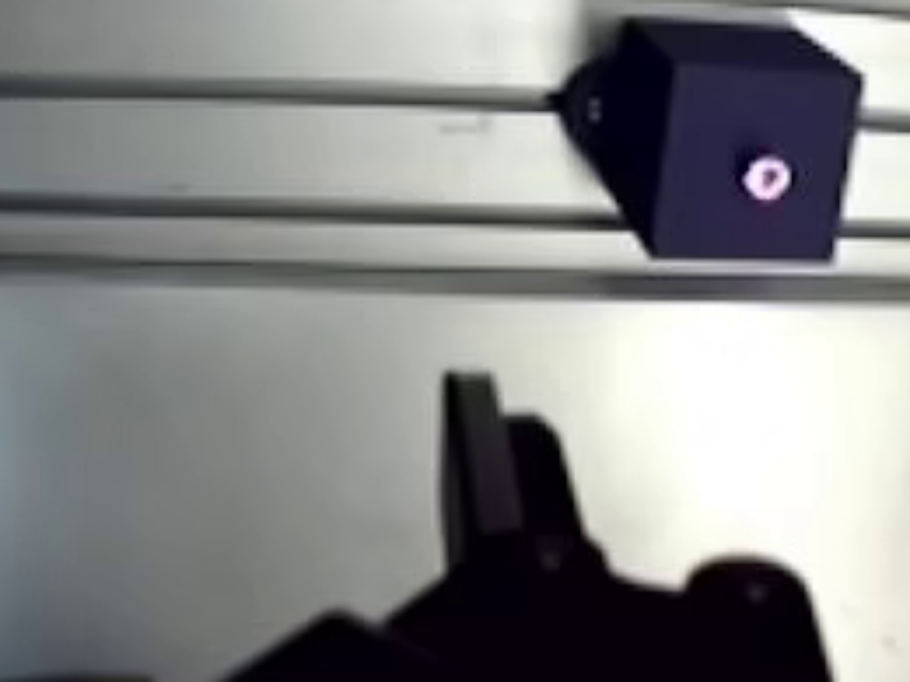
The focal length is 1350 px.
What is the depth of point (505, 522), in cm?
13.2
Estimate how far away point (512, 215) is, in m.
0.56
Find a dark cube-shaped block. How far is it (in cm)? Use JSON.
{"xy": [726, 103], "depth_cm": 46.2}
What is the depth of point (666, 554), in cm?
61.1
